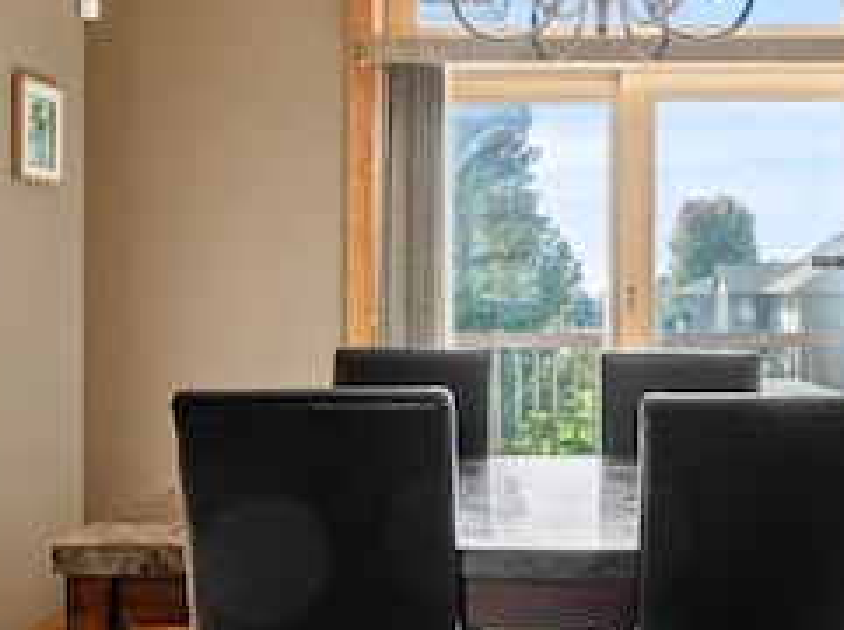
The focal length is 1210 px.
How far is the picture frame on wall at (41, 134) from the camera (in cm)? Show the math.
Edge pixels: (38, 73), (38, 183)
Actual size ≈ 34.2 cm
Apparent size = 183 - 73 = 110 px
Depth = focal length * actual size / apparent size = 1210 * 34.2 / 110 = 376.2 cm
